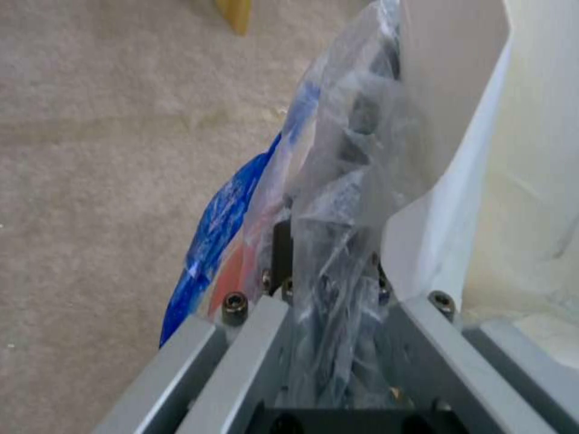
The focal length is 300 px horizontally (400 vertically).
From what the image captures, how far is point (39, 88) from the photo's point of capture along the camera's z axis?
502 millimetres

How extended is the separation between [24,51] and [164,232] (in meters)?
0.384

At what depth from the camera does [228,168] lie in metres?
0.565

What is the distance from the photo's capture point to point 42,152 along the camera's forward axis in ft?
1.456

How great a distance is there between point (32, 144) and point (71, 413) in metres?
0.317

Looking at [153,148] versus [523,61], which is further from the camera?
[153,148]

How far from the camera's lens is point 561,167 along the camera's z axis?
15.5 cm

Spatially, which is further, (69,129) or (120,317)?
(69,129)

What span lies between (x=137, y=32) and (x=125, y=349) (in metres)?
0.573

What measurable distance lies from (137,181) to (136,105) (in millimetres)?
154

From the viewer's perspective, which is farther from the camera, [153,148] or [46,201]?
[153,148]

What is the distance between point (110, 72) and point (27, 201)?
27.5cm

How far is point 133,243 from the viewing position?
424 millimetres

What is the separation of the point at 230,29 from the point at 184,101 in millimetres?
329

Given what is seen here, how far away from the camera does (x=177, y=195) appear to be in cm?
49.2

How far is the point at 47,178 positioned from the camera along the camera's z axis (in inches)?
16.80

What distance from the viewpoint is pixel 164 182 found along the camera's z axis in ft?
1.632

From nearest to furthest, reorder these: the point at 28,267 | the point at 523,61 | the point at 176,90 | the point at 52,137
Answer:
the point at 523,61
the point at 28,267
the point at 52,137
the point at 176,90

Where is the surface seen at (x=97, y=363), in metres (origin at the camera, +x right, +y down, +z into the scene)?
(-0.218, 0.128, 0.335)

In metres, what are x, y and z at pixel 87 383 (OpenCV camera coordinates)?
(-0.221, 0.140, 0.323)

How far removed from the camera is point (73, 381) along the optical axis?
0.319 meters

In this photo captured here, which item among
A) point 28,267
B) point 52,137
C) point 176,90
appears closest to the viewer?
point 28,267

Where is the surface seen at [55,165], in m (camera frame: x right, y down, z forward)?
(-0.349, -0.056, 0.441)
